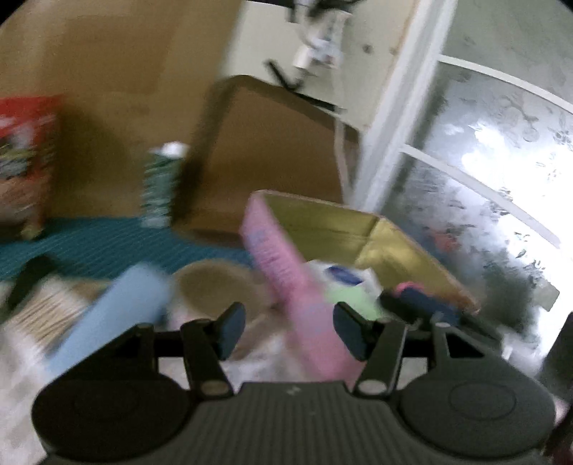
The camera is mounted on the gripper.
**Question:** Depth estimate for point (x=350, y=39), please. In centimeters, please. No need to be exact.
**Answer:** about 43 cm

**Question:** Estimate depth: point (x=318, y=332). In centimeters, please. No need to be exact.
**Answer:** about 22 cm

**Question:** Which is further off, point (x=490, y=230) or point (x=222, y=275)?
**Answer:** point (x=490, y=230)

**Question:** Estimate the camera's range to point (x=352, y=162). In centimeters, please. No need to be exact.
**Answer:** about 57 cm

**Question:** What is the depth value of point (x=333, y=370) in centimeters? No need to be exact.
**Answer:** about 21 cm

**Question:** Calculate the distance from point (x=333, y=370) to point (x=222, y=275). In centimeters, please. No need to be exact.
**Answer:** about 13 cm

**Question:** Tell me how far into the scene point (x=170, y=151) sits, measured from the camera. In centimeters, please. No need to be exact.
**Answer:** about 34 cm

